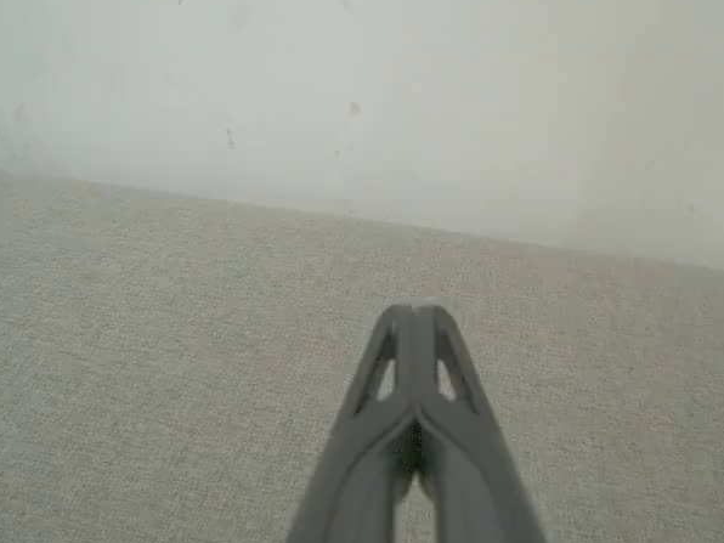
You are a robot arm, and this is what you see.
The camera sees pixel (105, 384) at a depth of 0.291 m.
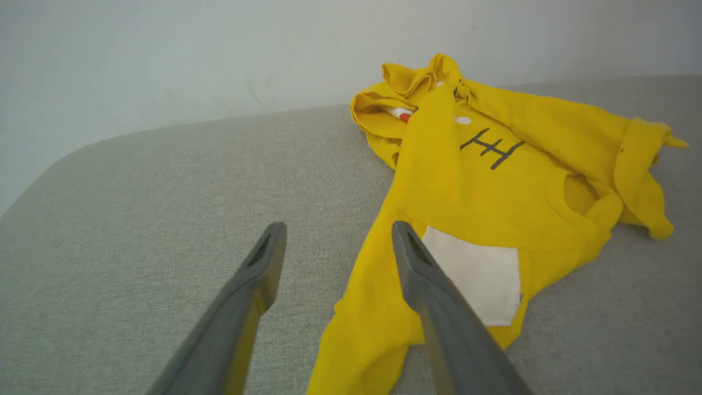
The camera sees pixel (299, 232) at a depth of 0.204 m.
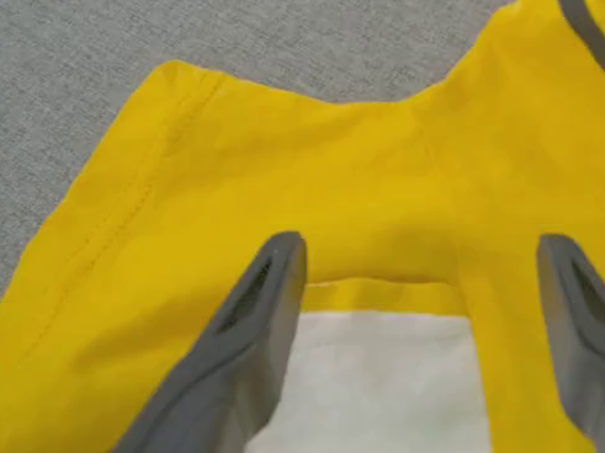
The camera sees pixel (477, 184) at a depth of 0.157 m.
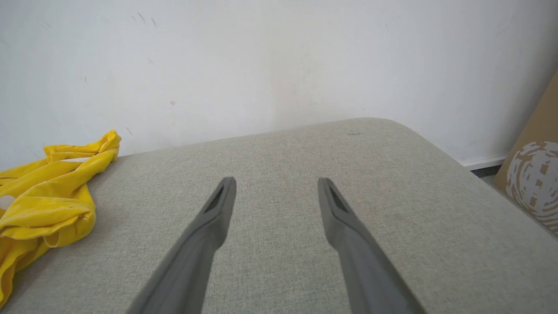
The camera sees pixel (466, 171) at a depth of 0.251 m.
